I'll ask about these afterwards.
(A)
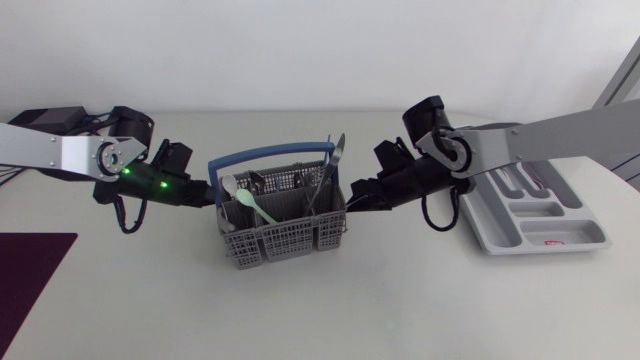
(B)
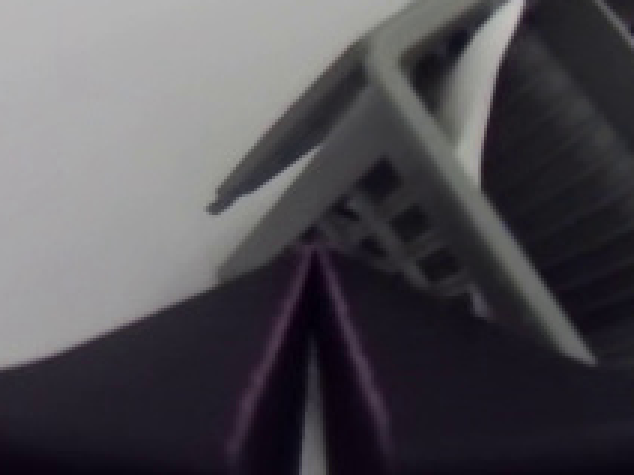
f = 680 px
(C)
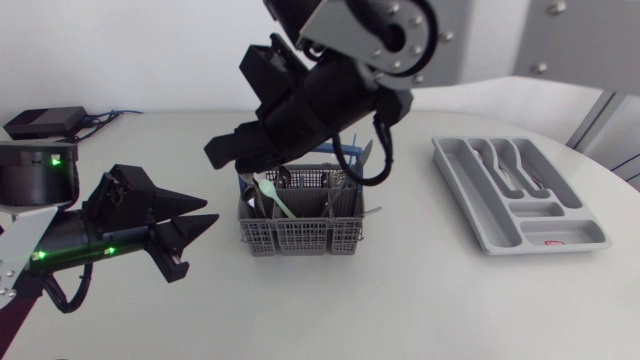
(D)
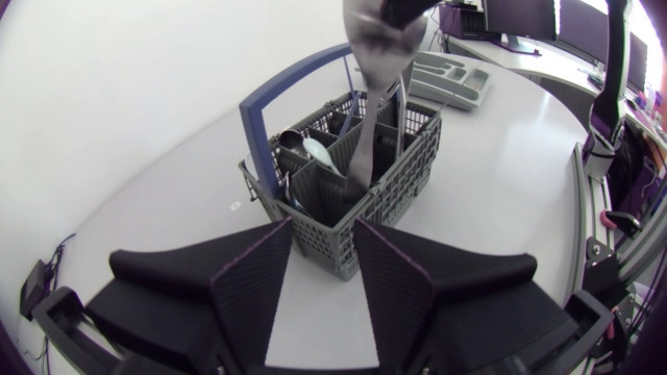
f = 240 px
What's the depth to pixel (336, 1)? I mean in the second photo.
~229 mm
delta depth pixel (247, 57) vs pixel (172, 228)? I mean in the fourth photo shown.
~308 mm
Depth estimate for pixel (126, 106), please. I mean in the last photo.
~451 mm
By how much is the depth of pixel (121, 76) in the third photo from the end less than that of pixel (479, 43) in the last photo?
831 mm
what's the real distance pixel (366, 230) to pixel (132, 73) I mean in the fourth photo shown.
~680 mm
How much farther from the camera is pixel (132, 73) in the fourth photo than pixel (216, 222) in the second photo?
239 mm
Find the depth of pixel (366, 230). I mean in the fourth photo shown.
~94 mm
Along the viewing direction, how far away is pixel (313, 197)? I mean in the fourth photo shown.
~256 mm
